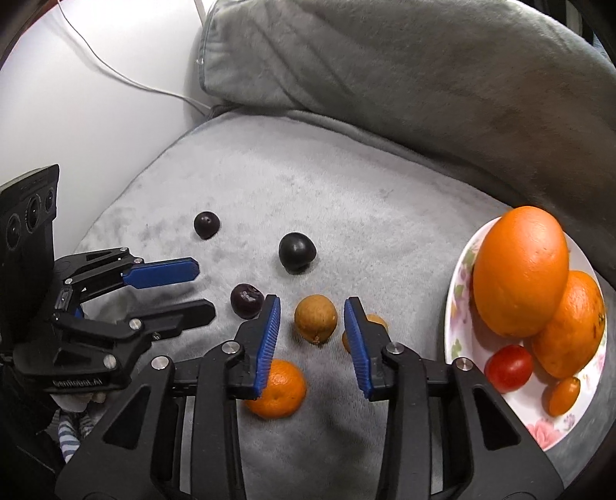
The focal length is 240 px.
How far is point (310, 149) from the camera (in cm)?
25.7
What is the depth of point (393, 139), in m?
0.24
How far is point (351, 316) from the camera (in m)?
0.10
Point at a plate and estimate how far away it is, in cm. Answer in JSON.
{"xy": [469, 339], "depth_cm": 11.2}
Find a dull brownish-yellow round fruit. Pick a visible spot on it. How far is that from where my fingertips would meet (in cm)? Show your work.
Where the fingertips would meet: at (311, 308), depth ~ 12.9 cm
Dull brownish-yellow round fruit: at (315, 313), depth ~ 13.4 cm
Forward = object depth - fingertip depth = 13.4 - 12.9 = 0.5 cm
Right of the fingertips ~ 0.2 cm
Down from the fingertips ~ 0.4 cm
Distance = sqrt(forward**2 + right**2 + down**2) = sqrt(0.5**2 + 0.2**2 + 0.4**2) = 0.7 cm
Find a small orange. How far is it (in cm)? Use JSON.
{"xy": [283, 394], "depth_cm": 10.7}
